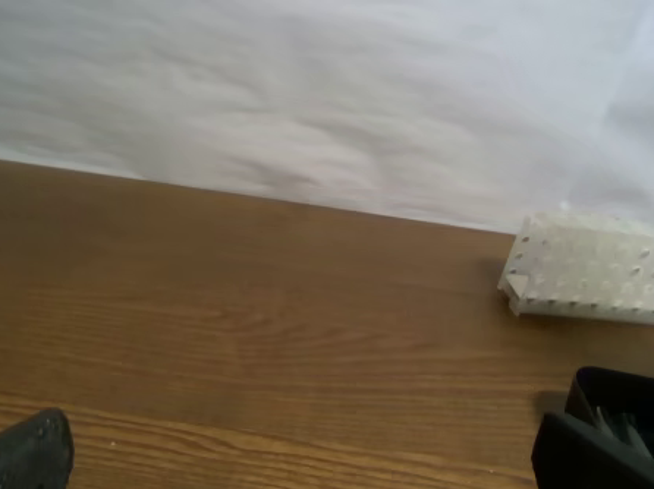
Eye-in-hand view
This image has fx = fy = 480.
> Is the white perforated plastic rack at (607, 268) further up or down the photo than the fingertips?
The white perforated plastic rack at (607, 268) is further up in the photo.
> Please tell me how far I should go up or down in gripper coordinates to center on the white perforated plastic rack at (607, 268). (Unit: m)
It's 0.122 m down in the gripper's frame.
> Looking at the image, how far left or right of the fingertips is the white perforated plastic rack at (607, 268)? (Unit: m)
From here, 0.276 m right.
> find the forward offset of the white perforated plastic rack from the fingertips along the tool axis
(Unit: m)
0.327 m from the fingertips.
